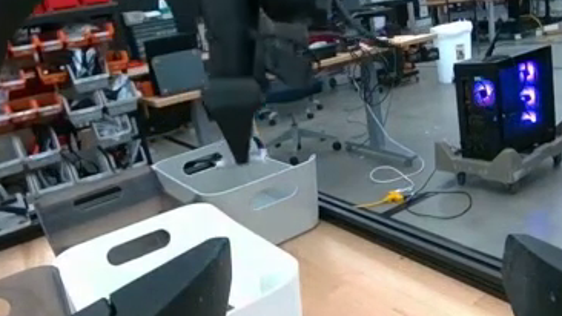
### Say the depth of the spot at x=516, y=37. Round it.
around 4.45 meters

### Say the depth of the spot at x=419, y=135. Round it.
around 3.29 meters

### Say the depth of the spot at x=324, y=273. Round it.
around 0.48 meters

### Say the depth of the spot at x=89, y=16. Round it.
around 2.16 meters

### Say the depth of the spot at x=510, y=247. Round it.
around 0.10 meters

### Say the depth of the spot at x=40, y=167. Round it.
around 2.08 meters

